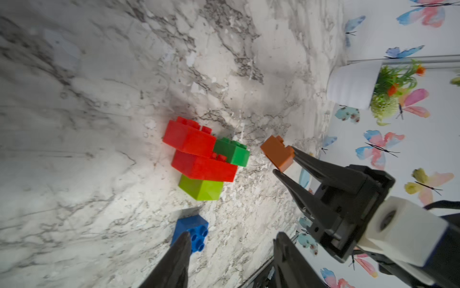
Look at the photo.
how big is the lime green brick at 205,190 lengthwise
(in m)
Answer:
0.04 meters.
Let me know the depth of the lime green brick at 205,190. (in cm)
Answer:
16 centimeters.
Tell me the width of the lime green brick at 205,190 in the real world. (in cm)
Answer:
2 centimeters.
